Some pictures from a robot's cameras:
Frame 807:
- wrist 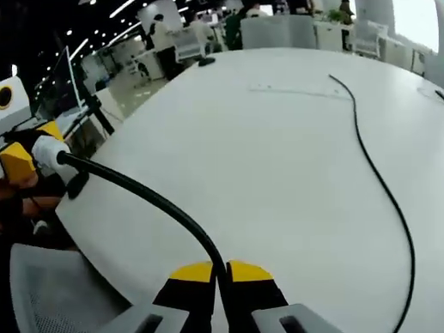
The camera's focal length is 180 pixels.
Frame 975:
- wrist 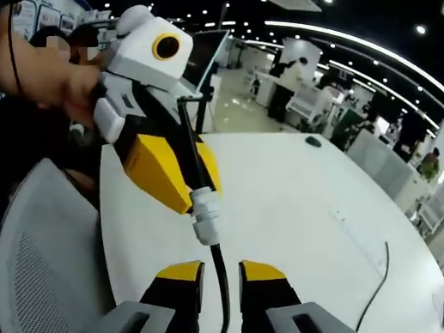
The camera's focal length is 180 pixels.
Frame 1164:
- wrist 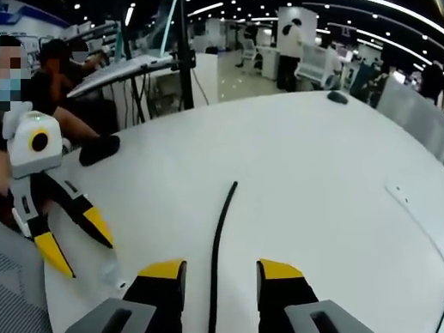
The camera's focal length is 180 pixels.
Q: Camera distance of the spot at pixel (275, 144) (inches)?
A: 13.6 in
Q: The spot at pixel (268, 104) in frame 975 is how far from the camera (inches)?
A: 149.3 in
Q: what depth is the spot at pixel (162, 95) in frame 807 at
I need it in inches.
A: 26.9 in
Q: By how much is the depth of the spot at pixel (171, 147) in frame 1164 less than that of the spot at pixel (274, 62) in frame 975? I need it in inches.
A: 178.9 in
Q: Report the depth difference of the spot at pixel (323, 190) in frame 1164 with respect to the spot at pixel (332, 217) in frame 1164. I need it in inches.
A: 1.5 in
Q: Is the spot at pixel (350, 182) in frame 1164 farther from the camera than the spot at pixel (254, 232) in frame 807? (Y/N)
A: Y
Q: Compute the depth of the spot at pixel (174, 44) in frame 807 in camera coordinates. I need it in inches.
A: 92.8 in
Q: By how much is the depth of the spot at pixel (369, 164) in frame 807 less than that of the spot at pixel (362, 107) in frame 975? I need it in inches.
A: 152.7 in
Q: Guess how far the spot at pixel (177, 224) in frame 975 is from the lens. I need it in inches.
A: 13.3 in
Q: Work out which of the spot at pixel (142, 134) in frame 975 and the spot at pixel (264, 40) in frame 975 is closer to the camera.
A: The spot at pixel (142, 134) in frame 975
